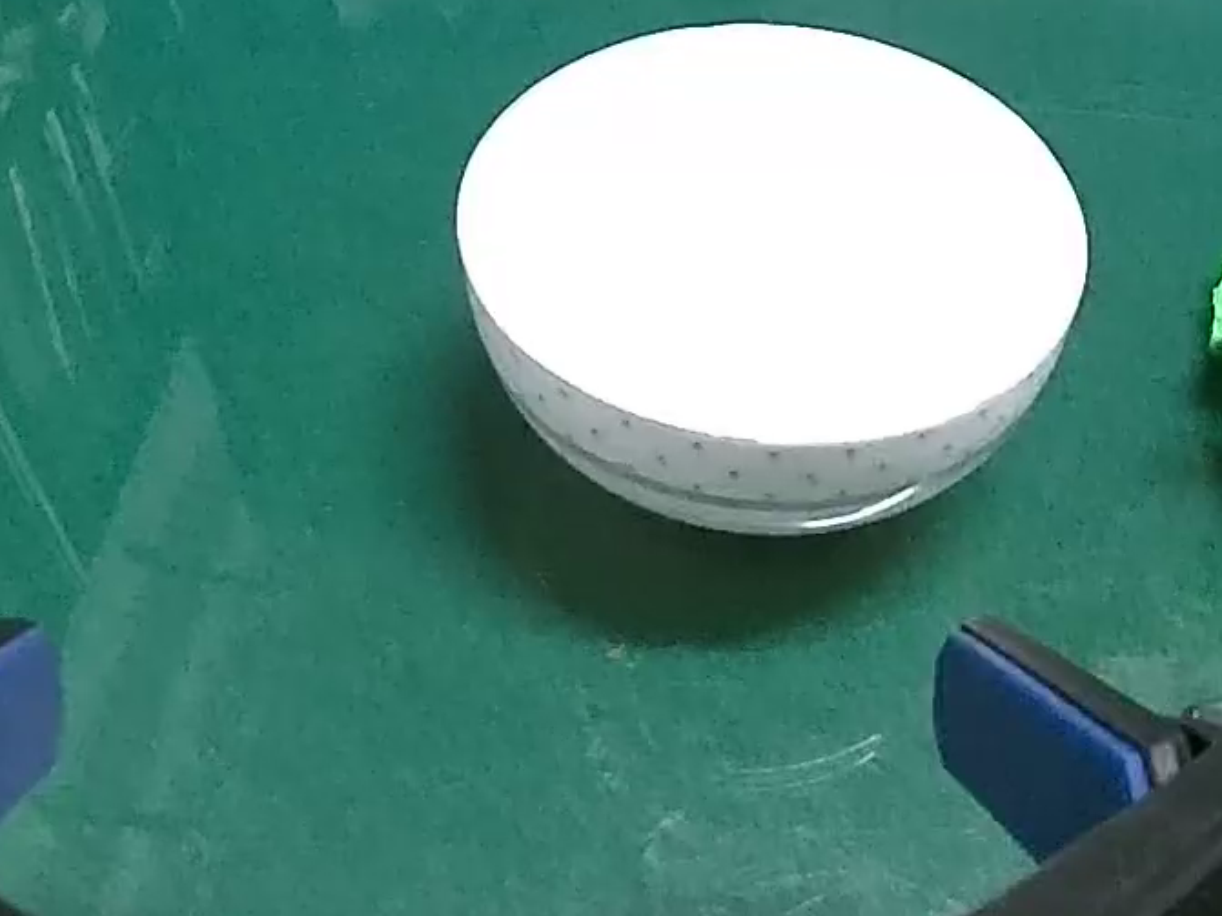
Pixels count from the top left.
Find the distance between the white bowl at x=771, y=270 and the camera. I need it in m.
approx. 0.215 m
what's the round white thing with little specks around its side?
it looks like a white bowl with a small speckled pattern on the outside.
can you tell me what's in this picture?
a round white piece of dishware with a speckled side sits on a scuffed green surface, with blue-padded gripper fingers at the lower edges and a bit of something bright green at the right.
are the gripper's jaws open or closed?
wide open
